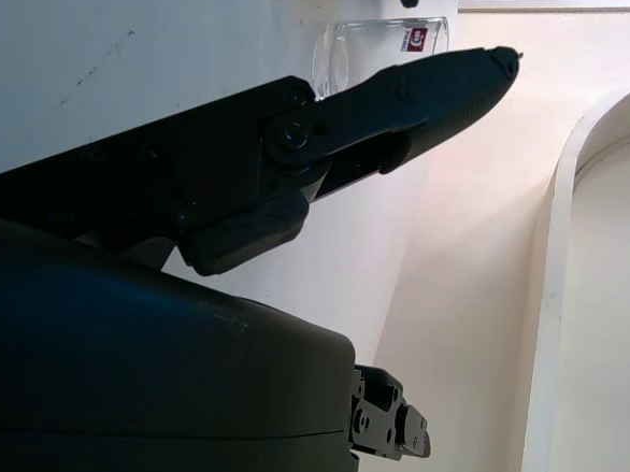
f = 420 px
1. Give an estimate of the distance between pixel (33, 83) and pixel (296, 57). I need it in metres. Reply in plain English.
Just about 0.156 m.
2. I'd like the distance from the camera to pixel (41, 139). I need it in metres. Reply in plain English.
0.125 m or so.
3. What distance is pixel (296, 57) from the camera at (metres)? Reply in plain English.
It's about 0.246 m away.
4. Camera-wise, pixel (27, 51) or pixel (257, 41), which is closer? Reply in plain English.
Pixel (27, 51) sits closer.
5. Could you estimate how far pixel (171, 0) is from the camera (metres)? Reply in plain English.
0.158 m, roughly.
